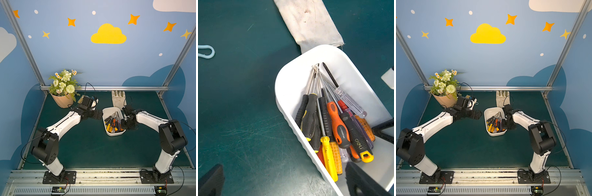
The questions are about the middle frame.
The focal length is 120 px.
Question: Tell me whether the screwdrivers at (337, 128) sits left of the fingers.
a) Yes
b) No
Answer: b

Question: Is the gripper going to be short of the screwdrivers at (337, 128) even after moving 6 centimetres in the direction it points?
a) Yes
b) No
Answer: a

